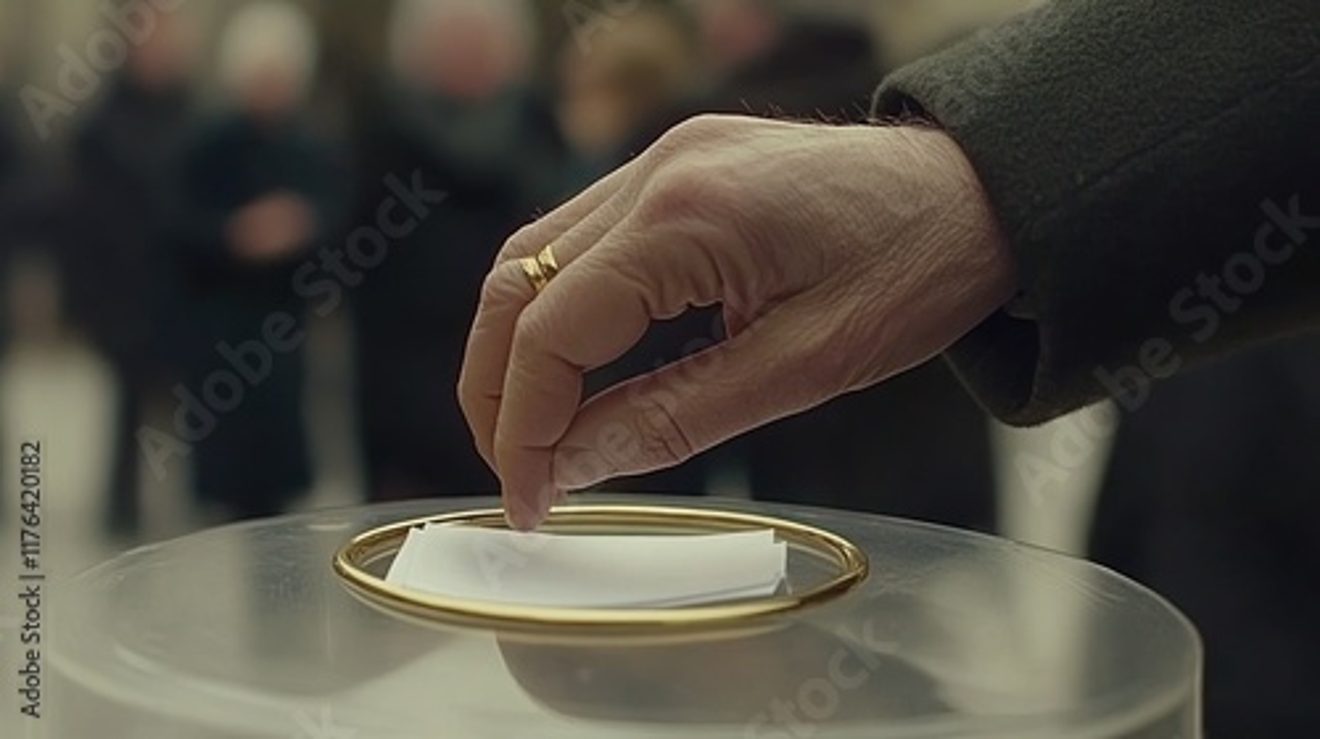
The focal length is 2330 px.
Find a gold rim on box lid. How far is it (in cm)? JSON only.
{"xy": [590, 526], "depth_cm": 65.0}
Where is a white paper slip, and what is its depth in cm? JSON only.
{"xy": [587, 568], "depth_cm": 58.6}
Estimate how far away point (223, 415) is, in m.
0.79
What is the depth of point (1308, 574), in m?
0.78
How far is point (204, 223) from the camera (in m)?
0.78
